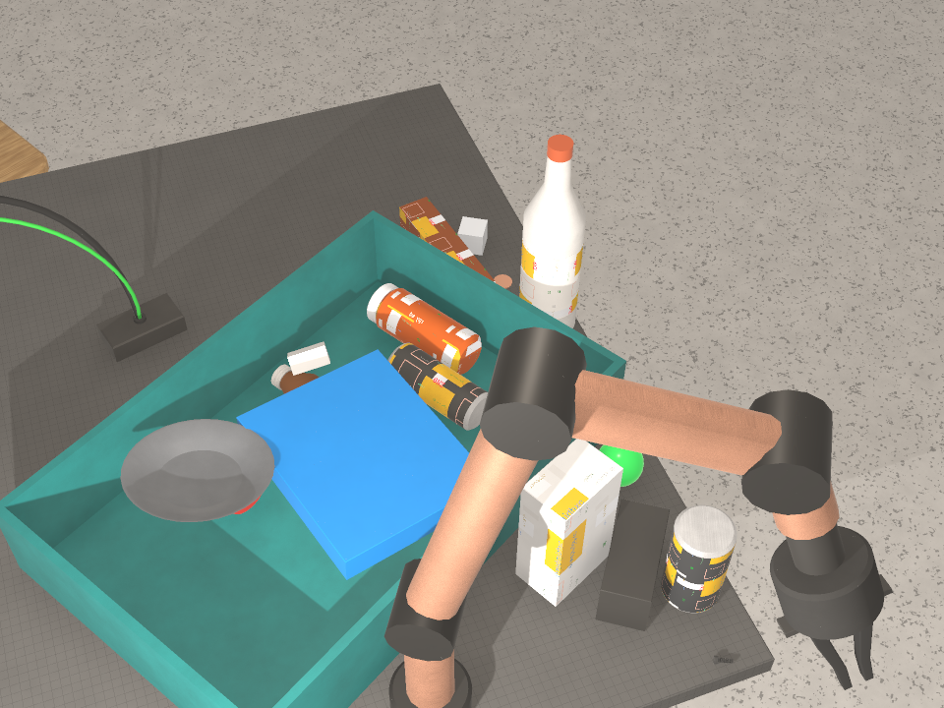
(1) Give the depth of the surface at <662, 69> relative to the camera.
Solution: 3.55 metres
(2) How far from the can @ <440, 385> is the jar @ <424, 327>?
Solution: 0.09 metres
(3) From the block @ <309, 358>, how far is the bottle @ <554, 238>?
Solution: 0.33 metres
